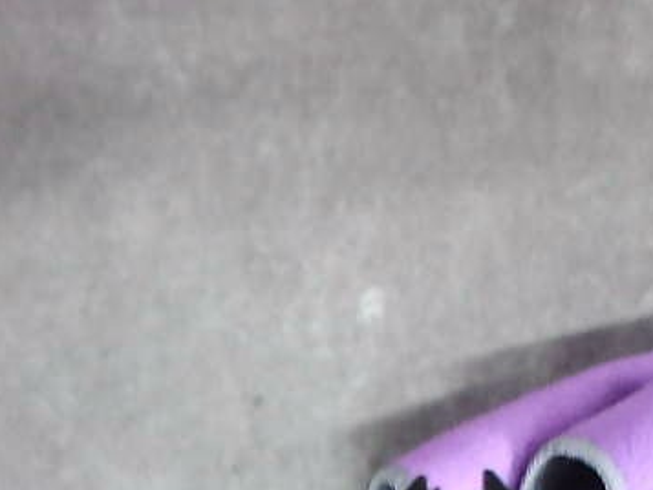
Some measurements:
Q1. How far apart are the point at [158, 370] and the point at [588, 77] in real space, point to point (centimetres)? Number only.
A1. 17.0

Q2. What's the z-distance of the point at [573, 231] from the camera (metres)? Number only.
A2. 0.280

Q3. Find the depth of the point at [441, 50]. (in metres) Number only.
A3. 0.258

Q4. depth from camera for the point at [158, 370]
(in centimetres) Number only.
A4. 23.0

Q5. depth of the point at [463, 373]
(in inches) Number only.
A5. 10.4

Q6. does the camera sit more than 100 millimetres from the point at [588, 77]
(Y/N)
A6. Y

